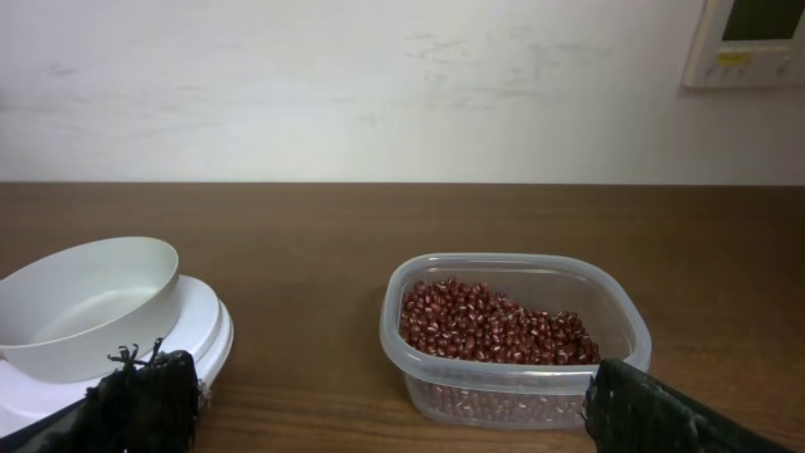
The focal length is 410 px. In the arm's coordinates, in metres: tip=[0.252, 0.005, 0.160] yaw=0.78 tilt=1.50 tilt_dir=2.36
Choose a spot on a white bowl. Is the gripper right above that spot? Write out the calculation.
White bowl: at (88, 301)
Going straight down, the gripper lands: below the picture
Offset right in the picture ≈ -0.255 m
Offset up in the picture ≈ 0.186 m
Picture right, in the arm's axes = (cos(yaw), sin(yaw)) = (cos(0.78), sin(0.78)) = (0.711, 0.703)
Picture up, in the arm's axes = (-sin(yaw), cos(yaw)) = (-0.703, 0.711)
Move = offset right × picture right + offset up × picture up = -0.255 × (0.711, 0.703) + 0.186 × (-0.703, 0.711) = (-0.312, -0.047) m
Target = tip + move = (0.252, 0.005) + (-0.312, -0.047) = (-0.060, -0.042) m
Length of the move = √((-0.312)² + (-0.047)²) = 0.316 m
Lined up (within 0.02 m)? 0.316 ≥ 0.02, so no
